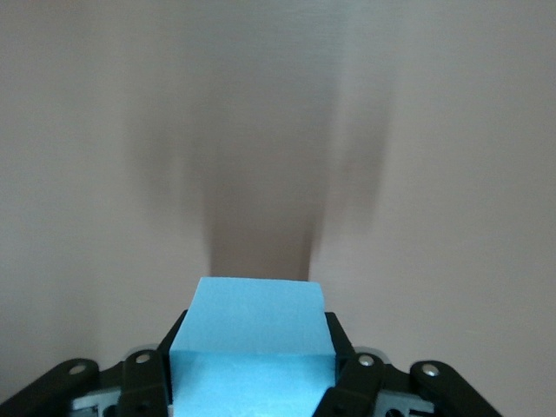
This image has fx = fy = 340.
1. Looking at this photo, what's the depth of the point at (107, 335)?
0.220 m
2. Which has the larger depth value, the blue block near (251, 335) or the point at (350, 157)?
the point at (350, 157)
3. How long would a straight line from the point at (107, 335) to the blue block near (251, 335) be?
0.147 m
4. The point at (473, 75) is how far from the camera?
0.182 m
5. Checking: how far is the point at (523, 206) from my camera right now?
0.196 m
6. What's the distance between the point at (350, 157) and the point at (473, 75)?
0.079 m
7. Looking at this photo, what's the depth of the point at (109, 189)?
0.199 m
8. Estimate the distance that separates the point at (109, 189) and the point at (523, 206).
0.245 m
